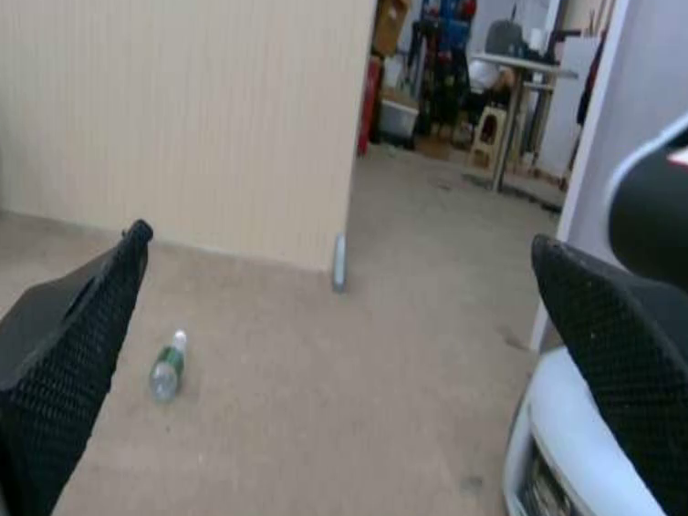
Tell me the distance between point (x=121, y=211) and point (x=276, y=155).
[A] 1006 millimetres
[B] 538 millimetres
B

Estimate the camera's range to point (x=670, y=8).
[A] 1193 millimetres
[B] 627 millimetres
A

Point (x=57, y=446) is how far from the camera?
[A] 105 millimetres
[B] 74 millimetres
B

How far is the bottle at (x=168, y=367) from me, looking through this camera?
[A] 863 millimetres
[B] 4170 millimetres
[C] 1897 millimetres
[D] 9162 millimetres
A

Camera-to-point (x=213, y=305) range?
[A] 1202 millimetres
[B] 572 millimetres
A

